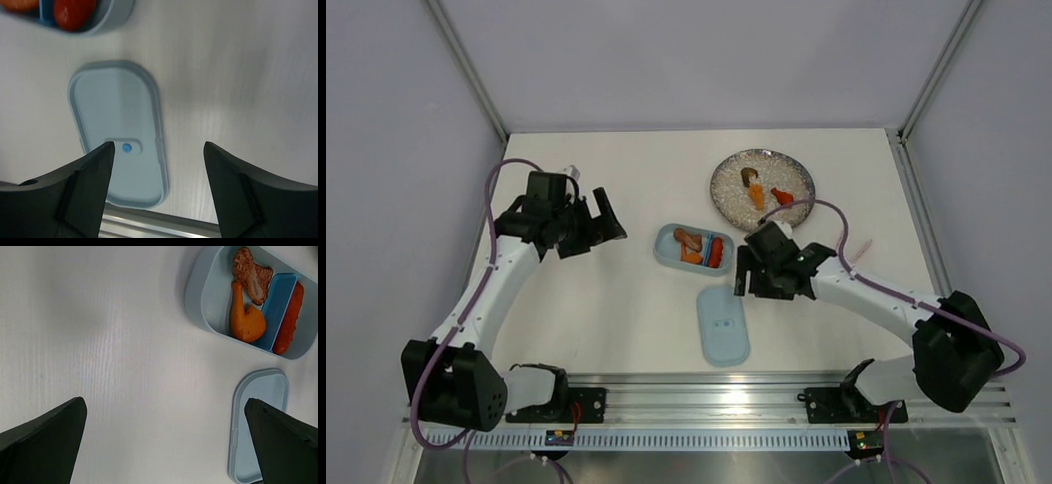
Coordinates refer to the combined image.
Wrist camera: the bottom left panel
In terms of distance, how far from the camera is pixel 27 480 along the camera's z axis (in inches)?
3.45

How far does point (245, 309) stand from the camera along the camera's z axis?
33.8 centimetres

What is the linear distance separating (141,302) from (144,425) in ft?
0.471

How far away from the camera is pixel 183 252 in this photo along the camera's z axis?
0.958 feet

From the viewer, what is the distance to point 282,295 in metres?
0.331

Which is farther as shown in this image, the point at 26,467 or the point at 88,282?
the point at 88,282

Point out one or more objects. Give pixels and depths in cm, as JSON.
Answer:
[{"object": "red sausage", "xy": [288, 320], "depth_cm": 33.8}, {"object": "orange drumstick", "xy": [246, 320], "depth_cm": 31.9}]

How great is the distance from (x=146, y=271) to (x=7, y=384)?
172 mm

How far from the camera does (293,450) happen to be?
93mm

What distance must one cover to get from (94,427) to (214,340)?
0.175m

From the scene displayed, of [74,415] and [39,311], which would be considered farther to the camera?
[39,311]

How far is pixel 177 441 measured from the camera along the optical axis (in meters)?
0.357

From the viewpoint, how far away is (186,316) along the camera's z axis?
1.031 ft

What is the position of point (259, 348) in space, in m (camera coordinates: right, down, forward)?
(0.125, -0.021, 0.340)

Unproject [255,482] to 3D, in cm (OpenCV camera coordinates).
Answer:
(16.4, 19.9, 45.4)

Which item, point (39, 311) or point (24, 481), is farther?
point (39, 311)

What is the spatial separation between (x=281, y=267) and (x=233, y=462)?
0.276 meters

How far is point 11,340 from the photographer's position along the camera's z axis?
0.824 feet
